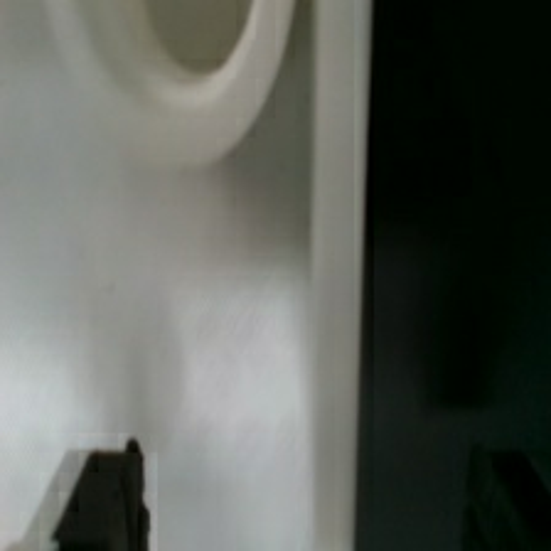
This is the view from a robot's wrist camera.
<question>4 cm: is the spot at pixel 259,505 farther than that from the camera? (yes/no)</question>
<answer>Yes</answer>
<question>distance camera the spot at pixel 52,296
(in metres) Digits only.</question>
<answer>0.090</answer>
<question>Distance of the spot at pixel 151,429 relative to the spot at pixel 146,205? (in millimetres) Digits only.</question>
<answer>33</answer>
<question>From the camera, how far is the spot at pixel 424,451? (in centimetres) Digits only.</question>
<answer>9.7</answer>
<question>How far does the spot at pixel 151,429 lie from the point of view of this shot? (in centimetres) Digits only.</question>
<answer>9.7</answer>
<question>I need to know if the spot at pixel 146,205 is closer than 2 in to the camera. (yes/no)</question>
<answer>No</answer>
